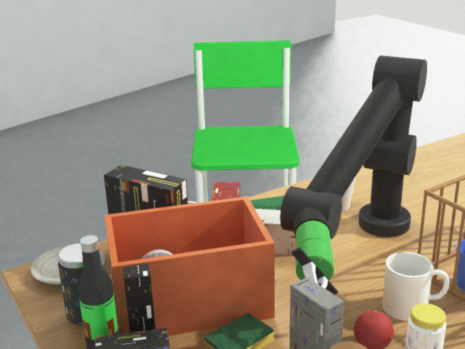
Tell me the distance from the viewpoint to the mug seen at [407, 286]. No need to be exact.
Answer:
about 126 cm
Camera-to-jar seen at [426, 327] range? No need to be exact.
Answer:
about 112 cm
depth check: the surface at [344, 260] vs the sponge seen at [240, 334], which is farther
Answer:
the surface at [344, 260]
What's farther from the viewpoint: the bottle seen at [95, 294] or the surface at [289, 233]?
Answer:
the surface at [289, 233]
